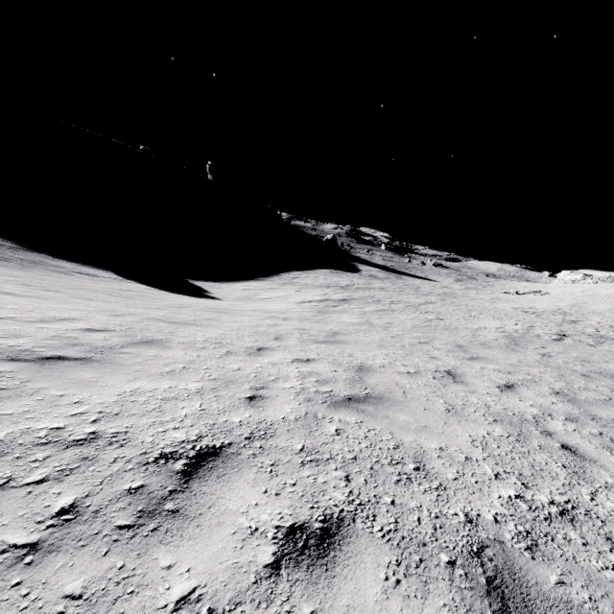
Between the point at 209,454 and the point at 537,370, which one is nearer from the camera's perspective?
the point at 209,454

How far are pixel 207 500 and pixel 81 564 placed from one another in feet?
2.36

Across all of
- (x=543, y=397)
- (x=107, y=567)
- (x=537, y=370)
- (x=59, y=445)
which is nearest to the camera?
(x=107, y=567)

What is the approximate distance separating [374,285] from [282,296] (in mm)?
15886

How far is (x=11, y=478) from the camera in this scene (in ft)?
6.57

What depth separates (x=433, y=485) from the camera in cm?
271

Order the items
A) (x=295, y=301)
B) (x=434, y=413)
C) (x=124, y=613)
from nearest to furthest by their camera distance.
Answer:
(x=124, y=613) → (x=434, y=413) → (x=295, y=301)

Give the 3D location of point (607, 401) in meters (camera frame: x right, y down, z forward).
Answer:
(6.08, 1.91, 6.21)

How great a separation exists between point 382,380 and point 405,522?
10.6 feet

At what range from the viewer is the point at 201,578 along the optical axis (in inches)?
62.9

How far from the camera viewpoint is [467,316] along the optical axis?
1948cm

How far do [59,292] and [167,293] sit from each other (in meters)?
7.62

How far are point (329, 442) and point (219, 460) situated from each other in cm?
111

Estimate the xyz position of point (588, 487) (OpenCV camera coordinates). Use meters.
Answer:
(2.88, 1.85, 3.14)

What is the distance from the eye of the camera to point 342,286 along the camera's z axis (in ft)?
108

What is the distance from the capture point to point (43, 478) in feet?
6.71

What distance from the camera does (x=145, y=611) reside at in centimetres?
141

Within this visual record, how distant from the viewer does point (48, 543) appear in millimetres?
1636

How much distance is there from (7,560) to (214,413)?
1.84 m

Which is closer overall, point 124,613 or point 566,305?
point 124,613

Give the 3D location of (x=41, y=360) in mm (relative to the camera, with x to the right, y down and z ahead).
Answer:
(-3493, 701, 4043)

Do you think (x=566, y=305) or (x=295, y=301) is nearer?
(x=295, y=301)

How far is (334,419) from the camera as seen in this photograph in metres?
3.61
